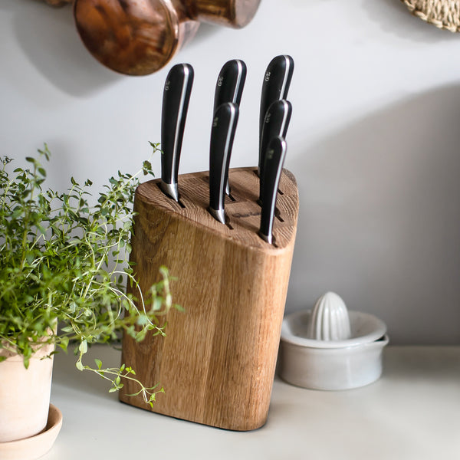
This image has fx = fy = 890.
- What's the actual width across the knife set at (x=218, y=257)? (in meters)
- 0.153 m.
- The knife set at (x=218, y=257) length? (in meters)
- 0.354 m.
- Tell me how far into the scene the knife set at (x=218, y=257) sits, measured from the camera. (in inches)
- 33.2 in.
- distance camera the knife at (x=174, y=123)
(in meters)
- 0.864 m.
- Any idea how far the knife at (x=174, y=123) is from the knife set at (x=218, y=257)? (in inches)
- 5.5 in.
